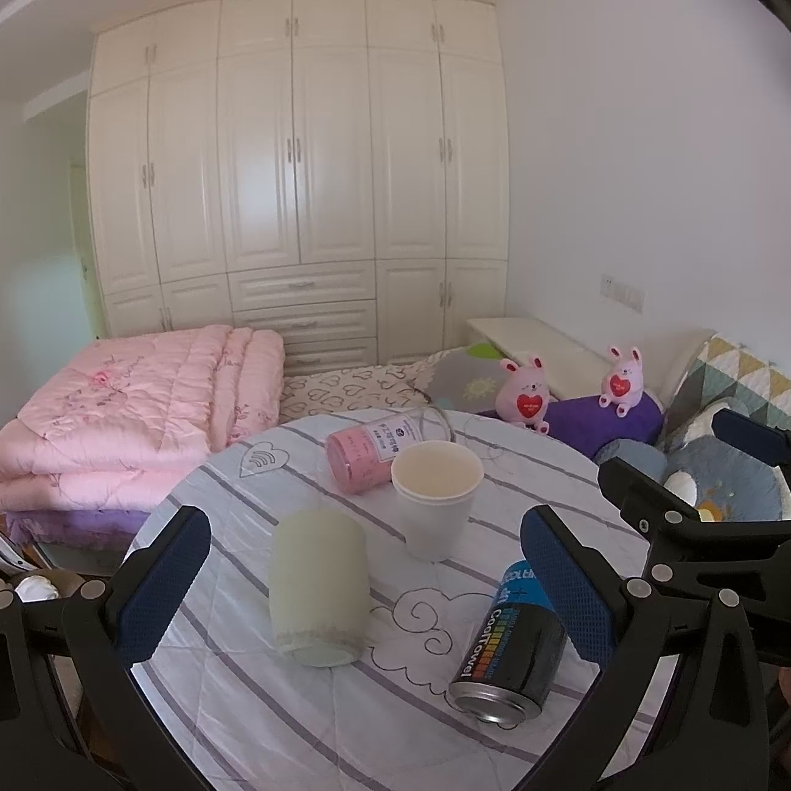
How long is the white paper cup? (Unit: inches) Round it.
=> 4 in
Which has the larger distance to the camera, the pink quilt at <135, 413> or the white paper cup?
=> the pink quilt
Roughly how far is the pink quilt at <135, 413> from the white paper cup at <437, 476> in the actual scene? (Unit: inches) Round it.
=> 35 in
